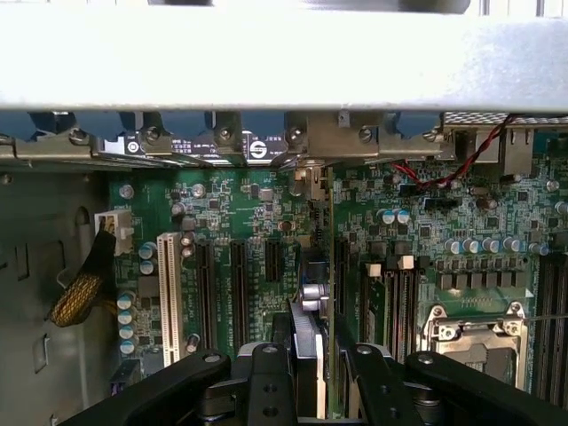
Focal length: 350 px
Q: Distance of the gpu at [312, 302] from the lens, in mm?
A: 157
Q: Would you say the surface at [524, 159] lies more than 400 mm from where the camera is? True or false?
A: false
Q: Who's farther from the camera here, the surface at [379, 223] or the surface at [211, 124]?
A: surface at [379, 223]
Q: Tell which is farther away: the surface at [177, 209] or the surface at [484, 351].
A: surface at [484, 351]
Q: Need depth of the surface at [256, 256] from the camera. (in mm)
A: 214
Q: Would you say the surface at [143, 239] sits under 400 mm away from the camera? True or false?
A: true
